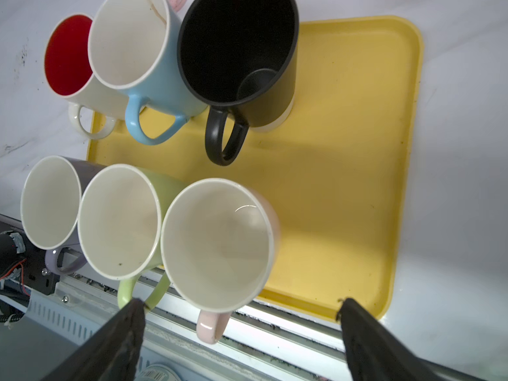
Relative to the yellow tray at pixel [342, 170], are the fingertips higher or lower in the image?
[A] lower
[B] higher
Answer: A
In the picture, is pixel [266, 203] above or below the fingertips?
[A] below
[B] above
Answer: B
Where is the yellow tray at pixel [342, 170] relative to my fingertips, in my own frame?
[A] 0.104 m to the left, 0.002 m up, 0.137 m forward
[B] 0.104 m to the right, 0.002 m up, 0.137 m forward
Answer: B
